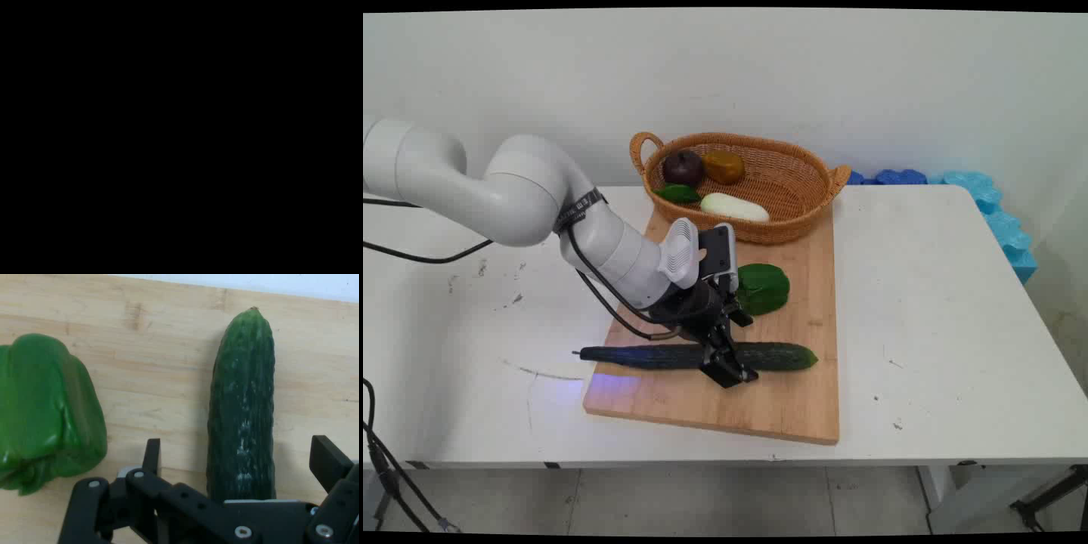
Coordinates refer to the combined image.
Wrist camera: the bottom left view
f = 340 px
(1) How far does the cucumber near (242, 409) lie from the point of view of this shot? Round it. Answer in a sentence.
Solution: It's 19 cm away.
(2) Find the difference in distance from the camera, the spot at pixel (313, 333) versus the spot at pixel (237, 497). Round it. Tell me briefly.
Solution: by 7 cm
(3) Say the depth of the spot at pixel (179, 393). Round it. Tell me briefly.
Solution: Somewhere near 24 cm.
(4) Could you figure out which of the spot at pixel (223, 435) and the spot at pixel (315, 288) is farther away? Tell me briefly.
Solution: The spot at pixel (315, 288).
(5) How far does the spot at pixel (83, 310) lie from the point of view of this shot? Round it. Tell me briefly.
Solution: 26 cm, roughly.
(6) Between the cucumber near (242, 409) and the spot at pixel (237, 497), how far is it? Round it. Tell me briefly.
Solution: roughly 5 cm
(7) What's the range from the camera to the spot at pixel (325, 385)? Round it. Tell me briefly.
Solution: About 24 cm from the camera.
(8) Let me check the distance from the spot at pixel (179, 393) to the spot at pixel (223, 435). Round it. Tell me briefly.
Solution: About 6 cm apart.
